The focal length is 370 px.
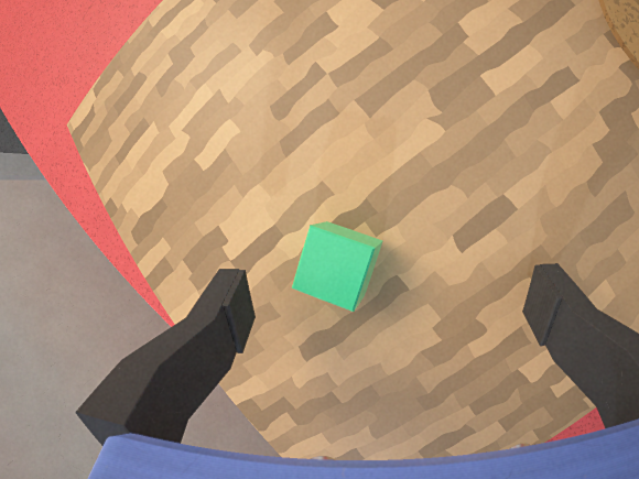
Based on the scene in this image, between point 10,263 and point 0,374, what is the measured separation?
182 millimetres

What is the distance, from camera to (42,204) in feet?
1.711

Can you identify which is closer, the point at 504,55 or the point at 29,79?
the point at 504,55

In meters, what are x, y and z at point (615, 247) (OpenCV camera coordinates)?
(0.120, 0.004, 0.117)

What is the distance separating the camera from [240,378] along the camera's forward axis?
0.559 ft

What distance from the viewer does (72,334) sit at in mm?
376

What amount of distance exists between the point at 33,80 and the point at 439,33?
0.281 metres

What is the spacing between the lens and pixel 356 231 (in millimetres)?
145

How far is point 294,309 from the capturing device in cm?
15.8

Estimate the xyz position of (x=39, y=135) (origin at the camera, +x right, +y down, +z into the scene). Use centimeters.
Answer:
(-20.2, -7.2, 20.5)

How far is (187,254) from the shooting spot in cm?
17.1

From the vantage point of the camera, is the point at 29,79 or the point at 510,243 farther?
the point at 29,79

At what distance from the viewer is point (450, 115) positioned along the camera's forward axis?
132 mm

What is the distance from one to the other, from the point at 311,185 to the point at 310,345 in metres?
0.069

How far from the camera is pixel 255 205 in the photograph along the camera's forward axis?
0.158 meters

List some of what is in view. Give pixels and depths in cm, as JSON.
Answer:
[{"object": "block", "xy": [336, 264], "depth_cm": 12.6}]
